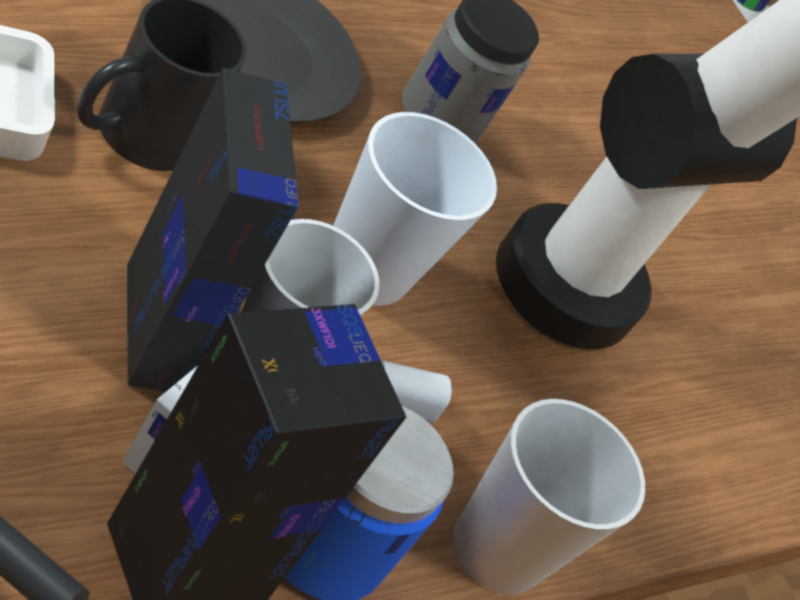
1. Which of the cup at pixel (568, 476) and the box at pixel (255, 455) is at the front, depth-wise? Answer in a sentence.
Of the cup at pixel (568, 476) and the box at pixel (255, 455), the camera is closer to the box.
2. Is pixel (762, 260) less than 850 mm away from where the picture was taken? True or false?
False
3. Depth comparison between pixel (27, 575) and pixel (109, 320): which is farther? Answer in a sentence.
When pixel (27, 575) and pixel (109, 320) are compared by camera distance, the farther is pixel (109, 320).
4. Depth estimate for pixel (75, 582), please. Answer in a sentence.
From where the picture was taken, pixel (75, 582) is about 779 mm away.
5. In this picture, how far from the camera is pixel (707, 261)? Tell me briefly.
In camera coordinates, pixel (707, 261) has a depth of 1277 mm.
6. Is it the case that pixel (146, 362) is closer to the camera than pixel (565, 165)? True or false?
True
